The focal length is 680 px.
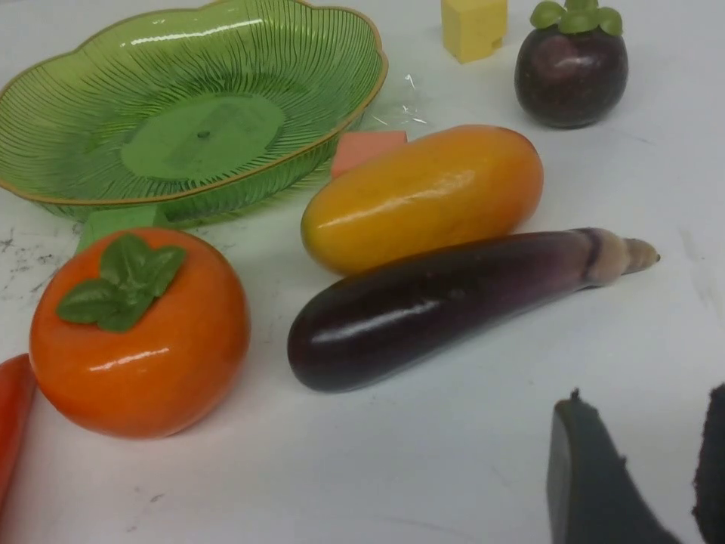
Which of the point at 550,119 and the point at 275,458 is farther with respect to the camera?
the point at 550,119

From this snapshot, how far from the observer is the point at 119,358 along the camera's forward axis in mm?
235

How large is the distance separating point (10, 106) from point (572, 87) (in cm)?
33.7

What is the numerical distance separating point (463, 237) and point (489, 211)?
16mm

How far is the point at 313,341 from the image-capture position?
0.261m

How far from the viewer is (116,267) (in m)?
0.259

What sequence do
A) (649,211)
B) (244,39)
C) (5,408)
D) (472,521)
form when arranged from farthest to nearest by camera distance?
(244,39) → (649,211) → (5,408) → (472,521)

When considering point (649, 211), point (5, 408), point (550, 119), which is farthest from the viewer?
point (550, 119)

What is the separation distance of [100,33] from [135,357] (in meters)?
0.324

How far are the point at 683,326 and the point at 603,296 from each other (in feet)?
0.113

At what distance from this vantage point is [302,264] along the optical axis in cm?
34.4

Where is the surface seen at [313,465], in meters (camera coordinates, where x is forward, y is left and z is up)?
(0.256, 0.018, -0.072)

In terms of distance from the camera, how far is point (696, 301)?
0.287 meters

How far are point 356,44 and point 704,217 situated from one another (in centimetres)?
23.5

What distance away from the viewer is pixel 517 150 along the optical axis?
300 mm

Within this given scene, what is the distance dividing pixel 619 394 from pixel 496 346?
52 millimetres

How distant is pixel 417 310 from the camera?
262mm

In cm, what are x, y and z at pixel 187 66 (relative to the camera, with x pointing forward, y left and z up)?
(49.0, 12.3, 14.5)

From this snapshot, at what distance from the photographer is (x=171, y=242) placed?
272 millimetres

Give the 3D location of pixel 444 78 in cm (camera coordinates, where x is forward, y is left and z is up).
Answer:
(46.7, -5.6, 13.2)

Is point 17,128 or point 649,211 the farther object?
point 17,128

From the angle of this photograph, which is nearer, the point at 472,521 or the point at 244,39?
the point at 472,521

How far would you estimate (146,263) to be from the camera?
0.257 meters
